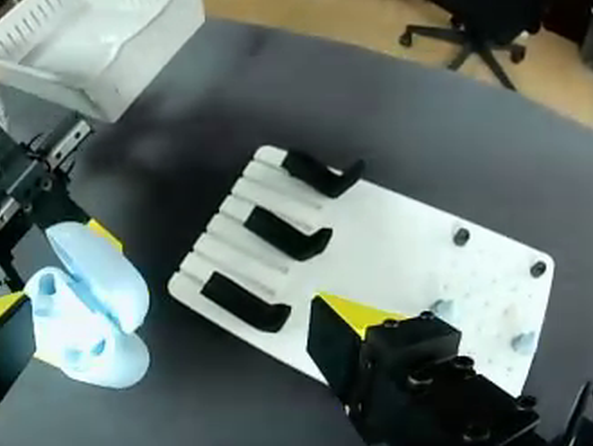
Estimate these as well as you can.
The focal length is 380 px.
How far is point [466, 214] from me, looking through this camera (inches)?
Roughly 12.3 inches
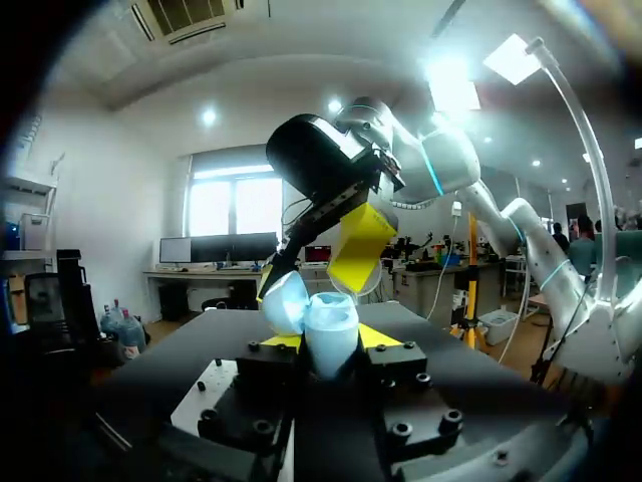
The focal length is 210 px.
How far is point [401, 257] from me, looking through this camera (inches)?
Roughly 73.4 inches
